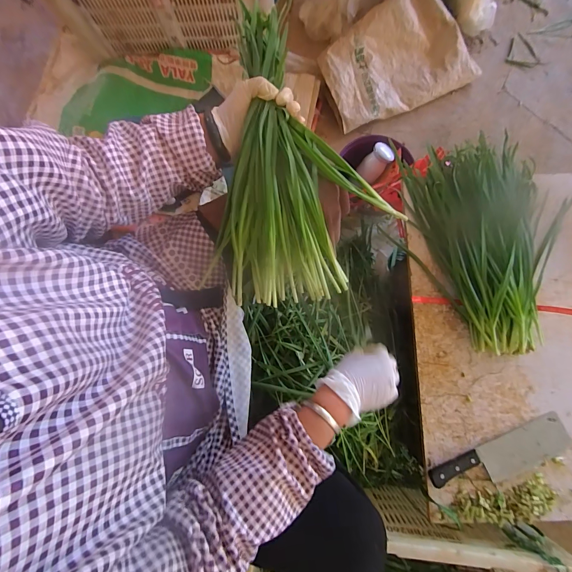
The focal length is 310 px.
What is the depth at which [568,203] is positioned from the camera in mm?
630

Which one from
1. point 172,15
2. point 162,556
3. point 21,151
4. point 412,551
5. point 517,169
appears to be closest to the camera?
point 21,151

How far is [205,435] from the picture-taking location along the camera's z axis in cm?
43.2

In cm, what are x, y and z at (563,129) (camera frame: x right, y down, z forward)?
(95.0, -53.4, 102.2)

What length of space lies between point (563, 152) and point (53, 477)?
1.462m

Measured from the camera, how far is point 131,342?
282mm

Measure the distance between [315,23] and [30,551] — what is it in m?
1.382

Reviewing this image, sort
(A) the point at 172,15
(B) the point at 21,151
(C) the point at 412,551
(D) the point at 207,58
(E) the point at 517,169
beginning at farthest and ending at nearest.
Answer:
1. (D) the point at 207,58
2. (A) the point at 172,15
3. (E) the point at 517,169
4. (C) the point at 412,551
5. (B) the point at 21,151

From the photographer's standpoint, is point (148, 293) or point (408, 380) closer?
point (148, 293)

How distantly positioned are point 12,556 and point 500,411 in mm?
684

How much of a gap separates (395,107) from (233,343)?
3.154 feet

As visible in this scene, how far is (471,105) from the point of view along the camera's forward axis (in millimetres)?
1032

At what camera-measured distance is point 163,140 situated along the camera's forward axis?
407mm

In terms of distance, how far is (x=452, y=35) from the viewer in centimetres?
99.0

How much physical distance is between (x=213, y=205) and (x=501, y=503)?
0.712 meters

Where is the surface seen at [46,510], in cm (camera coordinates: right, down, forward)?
(-14.8, 13.9, 19.3)

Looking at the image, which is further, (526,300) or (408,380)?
(408,380)

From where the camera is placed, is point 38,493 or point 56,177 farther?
point 56,177

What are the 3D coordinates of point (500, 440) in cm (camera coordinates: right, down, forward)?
(39.6, 28.5, 55.7)

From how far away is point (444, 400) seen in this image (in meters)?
0.580

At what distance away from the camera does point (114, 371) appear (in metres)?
0.256

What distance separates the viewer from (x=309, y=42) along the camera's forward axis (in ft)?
3.610

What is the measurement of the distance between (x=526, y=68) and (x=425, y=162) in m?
0.796
